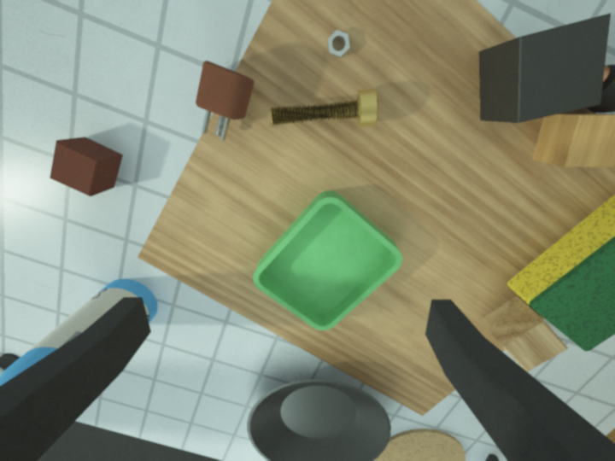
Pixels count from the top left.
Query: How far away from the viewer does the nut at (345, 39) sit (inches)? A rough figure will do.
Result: approximately 7 inches
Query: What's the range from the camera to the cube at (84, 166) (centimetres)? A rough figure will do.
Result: approximately 20 centimetres
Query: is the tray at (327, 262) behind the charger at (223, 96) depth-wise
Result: yep
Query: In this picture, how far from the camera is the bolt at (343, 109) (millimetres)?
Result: approximately 195 millimetres
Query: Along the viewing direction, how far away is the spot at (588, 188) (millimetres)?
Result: approximately 224 millimetres
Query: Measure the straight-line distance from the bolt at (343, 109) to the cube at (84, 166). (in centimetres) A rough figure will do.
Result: approximately 18 centimetres
